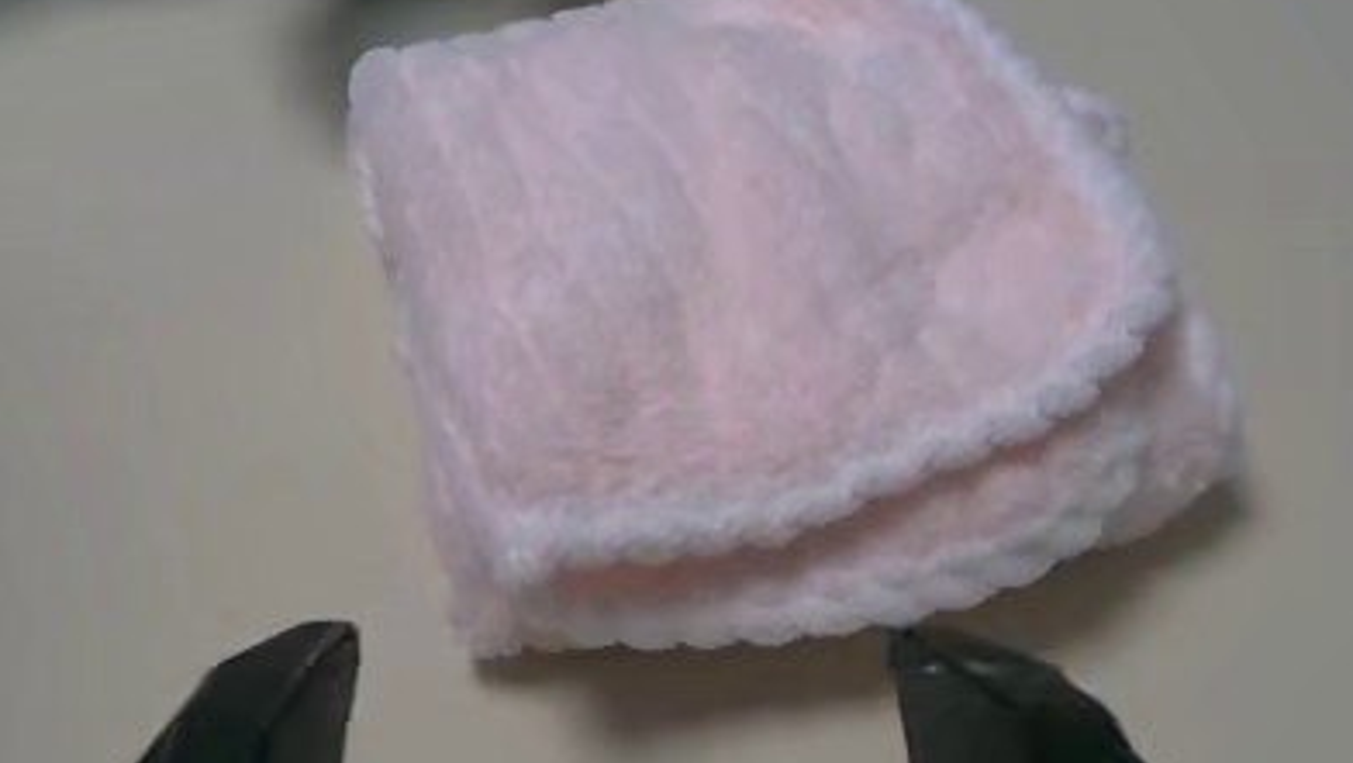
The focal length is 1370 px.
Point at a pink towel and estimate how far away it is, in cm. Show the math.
Pixel: (805, 333)
Edges: (416, 394), (1148, 207)
Size in pixels = sqrt((1148 - 416)^2 + (394 - 207)^2) = 756 px
Real size ≈ 11.8 cm
Depth = focal length * real size / size in pixels = 1370 * 11.8 / 756 = 21.4 cm
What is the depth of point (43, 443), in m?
0.243
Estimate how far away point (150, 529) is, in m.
0.227
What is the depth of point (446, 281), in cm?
22.7
